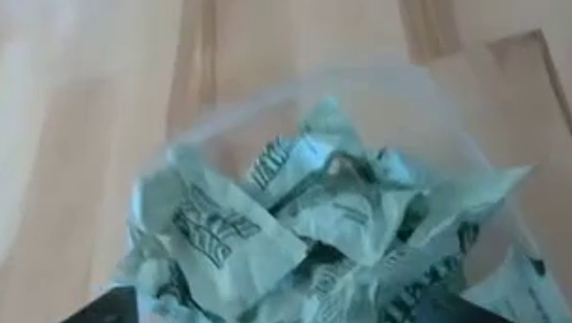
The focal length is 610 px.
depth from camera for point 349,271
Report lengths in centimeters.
13.6
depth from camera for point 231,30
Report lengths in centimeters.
27.4
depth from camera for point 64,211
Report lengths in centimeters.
24.9
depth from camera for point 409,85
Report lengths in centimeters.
22.2
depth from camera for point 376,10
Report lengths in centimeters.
24.8
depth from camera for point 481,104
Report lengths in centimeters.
20.8
